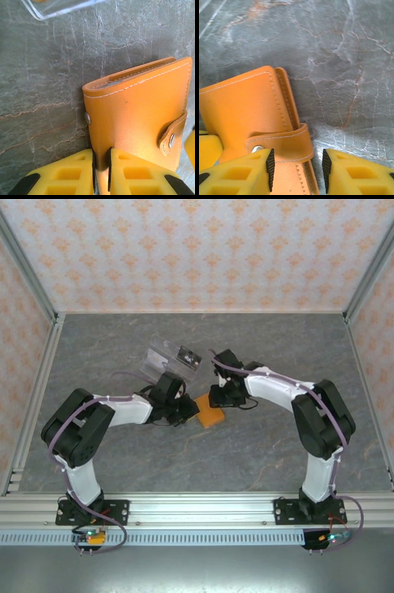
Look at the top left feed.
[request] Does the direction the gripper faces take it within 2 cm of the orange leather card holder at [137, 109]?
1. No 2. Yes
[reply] 1
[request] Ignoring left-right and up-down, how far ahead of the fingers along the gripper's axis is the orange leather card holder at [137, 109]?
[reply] 0.6 cm
